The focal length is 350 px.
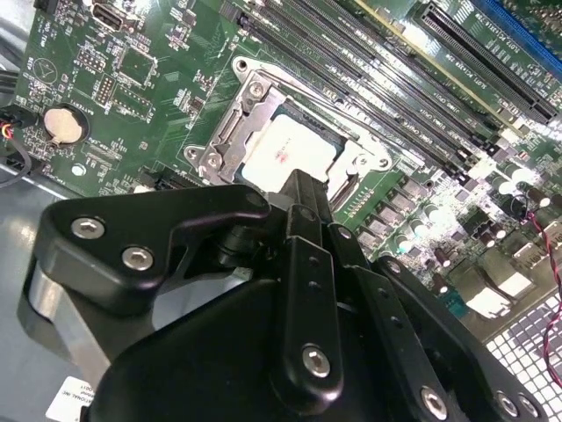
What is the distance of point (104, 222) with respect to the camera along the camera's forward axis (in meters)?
0.075

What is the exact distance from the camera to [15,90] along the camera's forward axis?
186mm

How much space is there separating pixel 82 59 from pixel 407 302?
19.0 centimetres

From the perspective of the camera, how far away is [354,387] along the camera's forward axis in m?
0.071

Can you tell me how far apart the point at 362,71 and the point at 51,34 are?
15.7 centimetres

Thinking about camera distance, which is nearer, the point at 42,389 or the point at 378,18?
the point at 42,389

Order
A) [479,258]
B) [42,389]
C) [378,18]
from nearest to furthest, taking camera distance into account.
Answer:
[42,389], [378,18], [479,258]

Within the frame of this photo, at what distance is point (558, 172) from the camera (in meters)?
0.202

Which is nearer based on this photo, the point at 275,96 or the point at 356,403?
the point at 356,403

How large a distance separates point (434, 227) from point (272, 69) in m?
0.139

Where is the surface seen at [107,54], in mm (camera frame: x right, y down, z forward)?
(-88, -78, 176)

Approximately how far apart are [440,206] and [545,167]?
0.203ft

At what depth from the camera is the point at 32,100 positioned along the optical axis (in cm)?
18.8

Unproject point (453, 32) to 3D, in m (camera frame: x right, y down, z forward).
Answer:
(0.080, -0.081, 0.159)

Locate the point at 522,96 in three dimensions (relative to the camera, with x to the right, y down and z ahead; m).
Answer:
(0.123, -0.057, 0.175)

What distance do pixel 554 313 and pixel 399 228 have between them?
3.68 inches

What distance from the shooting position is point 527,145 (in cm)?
19.5

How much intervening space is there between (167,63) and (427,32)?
13.1 cm

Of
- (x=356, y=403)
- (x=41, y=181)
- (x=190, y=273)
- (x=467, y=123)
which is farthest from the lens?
(x=41, y=181)

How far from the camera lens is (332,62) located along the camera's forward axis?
0.174 m

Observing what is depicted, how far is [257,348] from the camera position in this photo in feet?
0.229

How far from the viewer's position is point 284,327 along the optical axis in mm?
70
